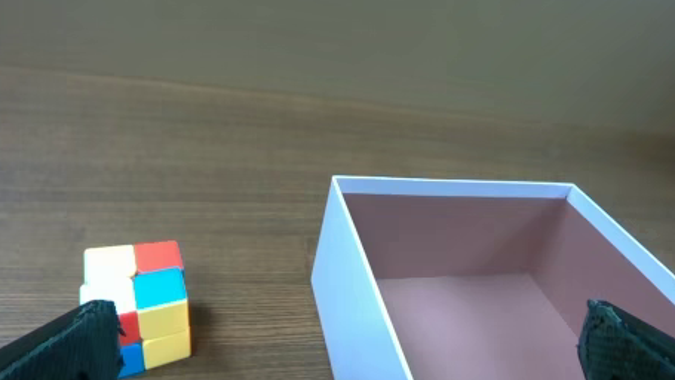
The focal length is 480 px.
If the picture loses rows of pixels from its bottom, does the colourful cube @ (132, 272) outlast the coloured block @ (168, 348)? Yes
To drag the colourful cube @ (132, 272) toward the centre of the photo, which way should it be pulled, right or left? Right
